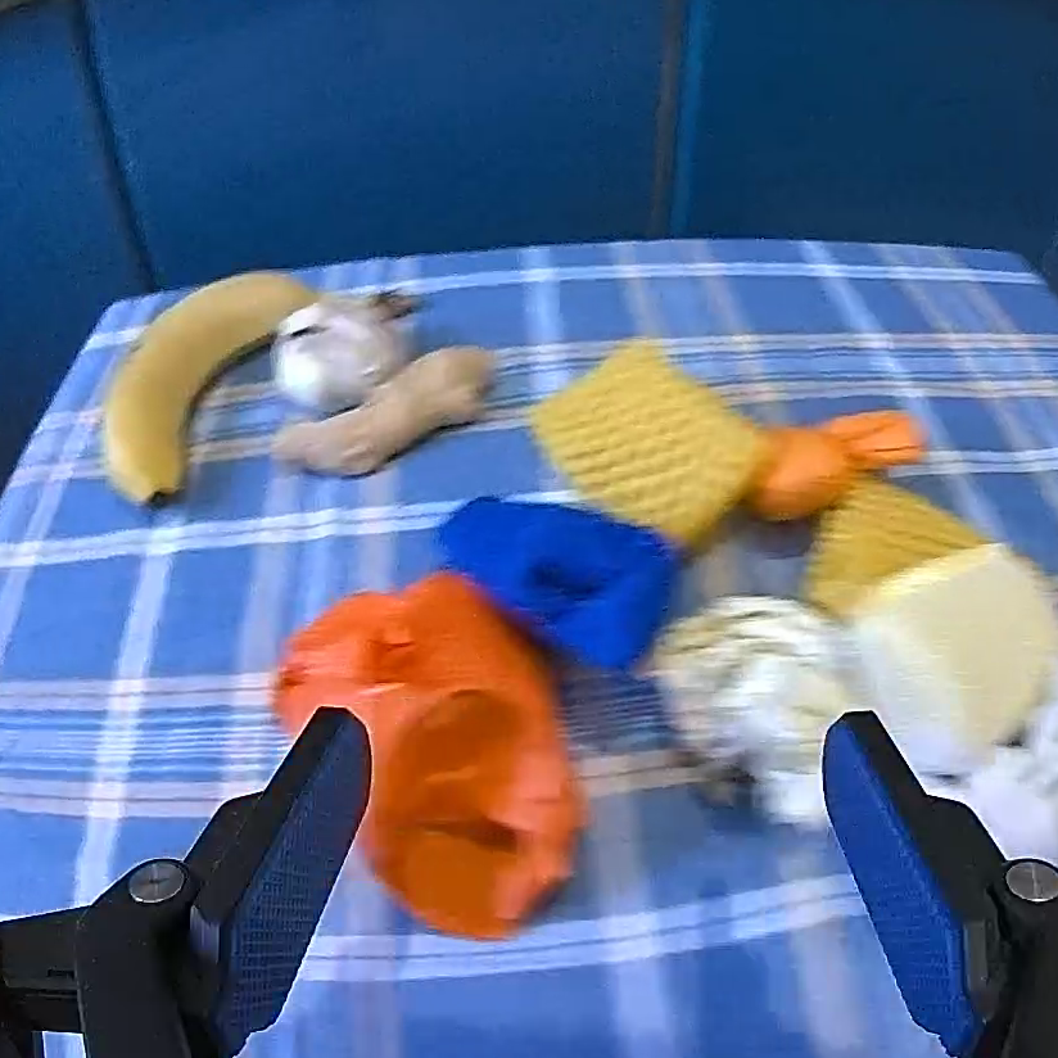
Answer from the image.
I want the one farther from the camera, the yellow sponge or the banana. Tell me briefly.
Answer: the banana
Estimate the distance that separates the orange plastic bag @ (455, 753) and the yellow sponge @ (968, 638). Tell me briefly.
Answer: It comes to 5.0 inches.
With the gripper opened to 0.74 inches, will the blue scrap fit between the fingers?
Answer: No
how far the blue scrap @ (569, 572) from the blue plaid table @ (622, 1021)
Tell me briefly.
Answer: Somewhere around 4.5 inches.
